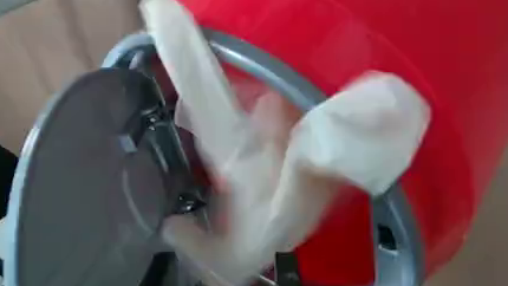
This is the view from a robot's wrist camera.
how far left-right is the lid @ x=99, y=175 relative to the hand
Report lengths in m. 0.050 metres left.
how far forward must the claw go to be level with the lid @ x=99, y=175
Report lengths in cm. 2.4 centimetres.
